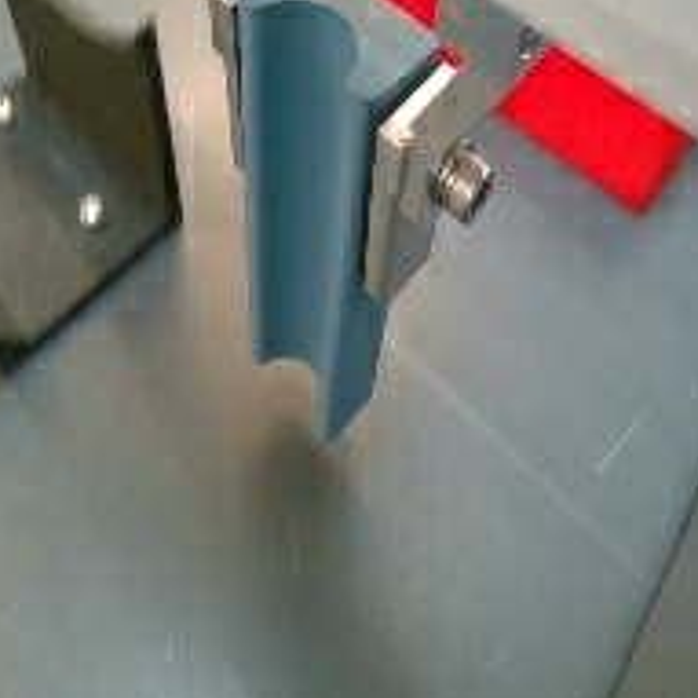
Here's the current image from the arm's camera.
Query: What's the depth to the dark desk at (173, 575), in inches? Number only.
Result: 7.2
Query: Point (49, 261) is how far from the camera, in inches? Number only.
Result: 8.9
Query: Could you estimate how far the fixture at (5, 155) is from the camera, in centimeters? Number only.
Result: 25.1
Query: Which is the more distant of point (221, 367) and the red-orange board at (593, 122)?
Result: red-orange board at (593, 122)
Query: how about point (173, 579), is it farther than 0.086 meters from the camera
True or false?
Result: True.
